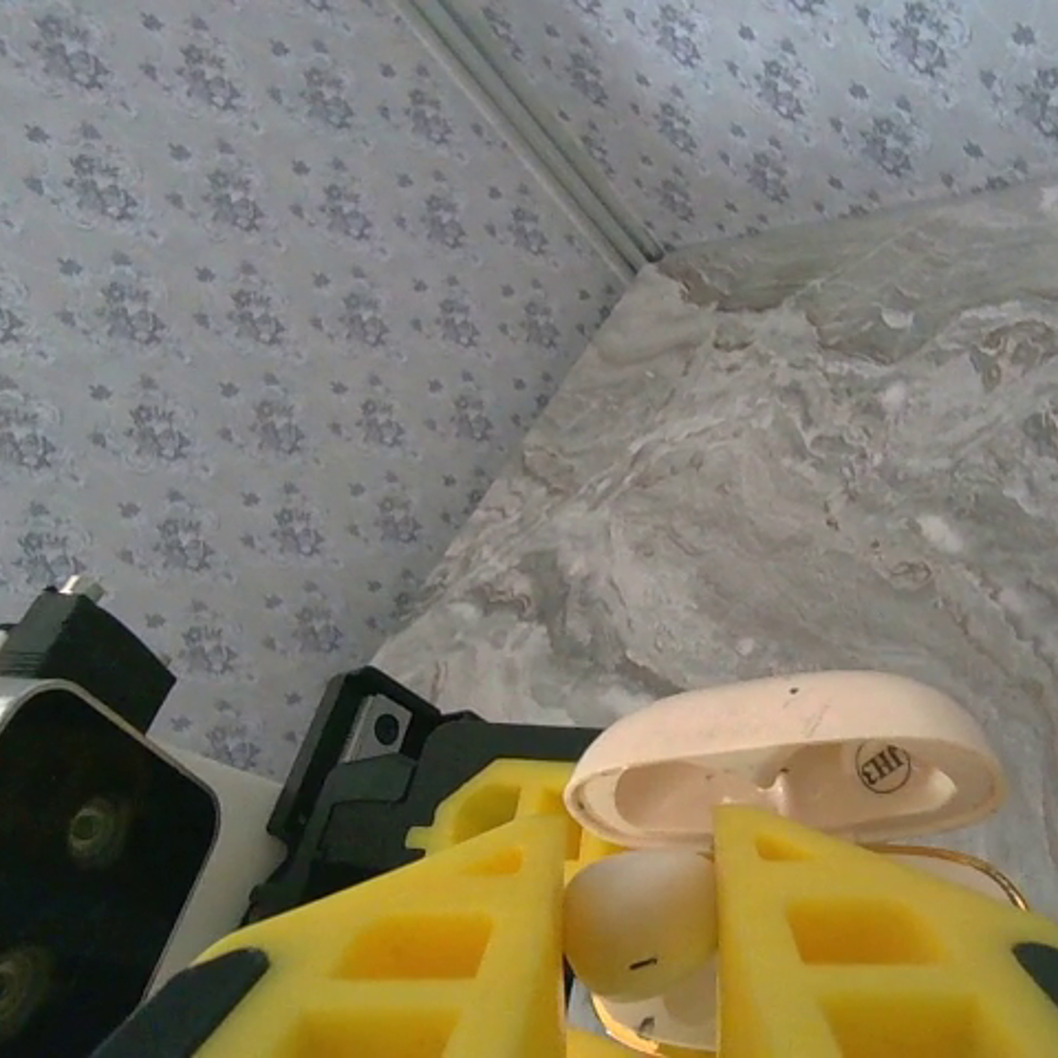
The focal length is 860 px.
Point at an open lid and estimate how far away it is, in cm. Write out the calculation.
Position in the image: (781, 761)
Opposite edges: (574, 773), (990, 747)
Size in pixels = √((990 − 574)² + (773 − 747)²) = 417 px
Real size ≈ 4.9 cm
Distance from the camera = focal length × real size / size in pixels = 860 × 4.9 / 417 = 10.1 cm
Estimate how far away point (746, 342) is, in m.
0.64
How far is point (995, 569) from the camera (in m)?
0.39
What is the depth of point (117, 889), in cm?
10.8
